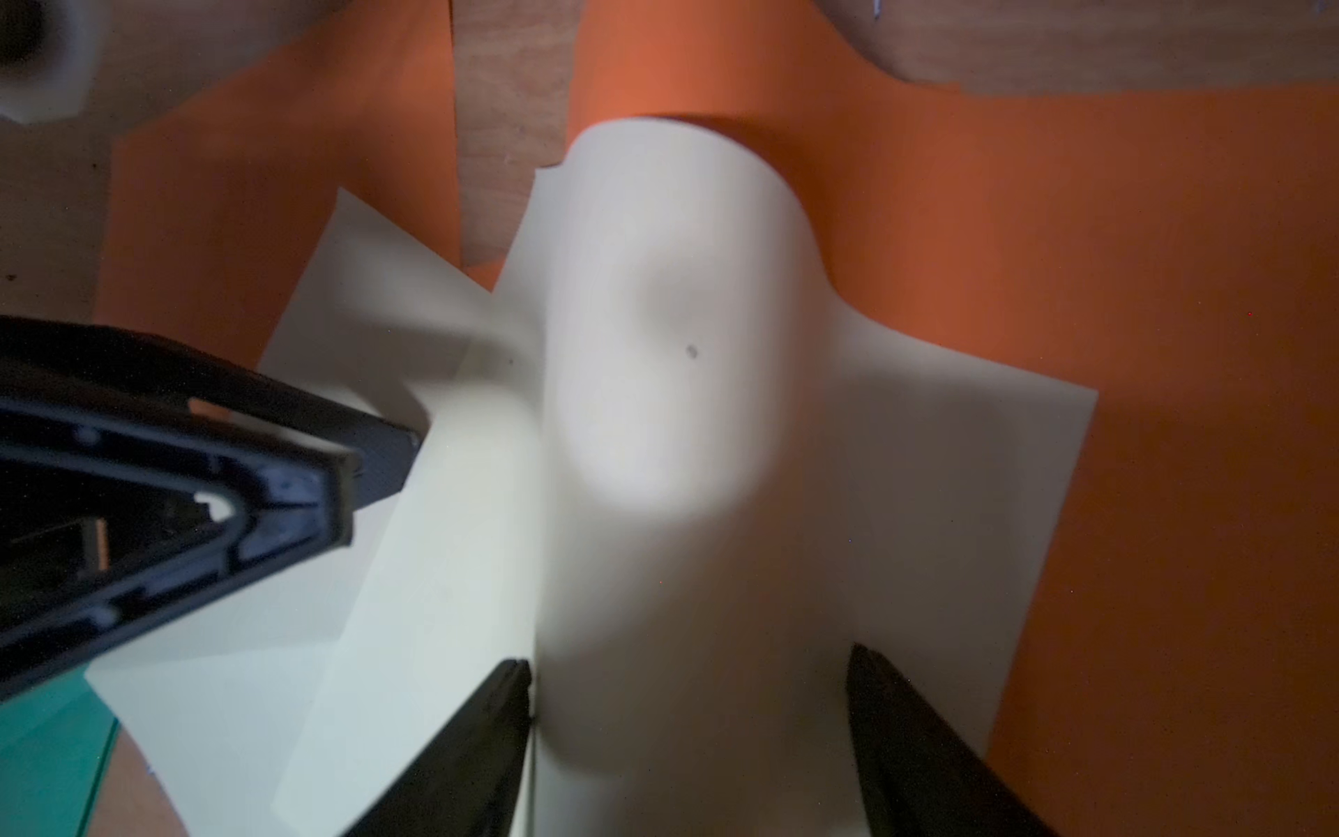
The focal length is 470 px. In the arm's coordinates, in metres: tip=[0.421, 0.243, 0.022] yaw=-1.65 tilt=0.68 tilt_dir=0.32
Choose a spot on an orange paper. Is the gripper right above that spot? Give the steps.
Orange paper: pixel (1104, 242)
Where the gripper would land: (697, 661)
Error right in the image ≈ 0.084 m
Error up in the image ≈ 0.083 m
Image right, in the arm's axes = (cos(yaw), sin(yaw)) = (cos(-1.65), sin(-1.65)) = (-0.079, -0.997)
Image up, in the arm's axes = (-sin(yaw), cos(yaw)) = (0.997, -0.079)
Move = error right · image right + error up · image up = 0.084 · (-0.079, -0.997) + 0.083 · (0.997, -0.079) = (0.076, -0.090) m
Target = tip + move = (0.421, 0.243) + (0.076, -0.090) = (0.497, 0.153) m
Distance to move = √(0.076² + (-0.090)²) = 0.118 m
Lined up (within 0.02 m)? 0.118 ≥ 0.02, so no
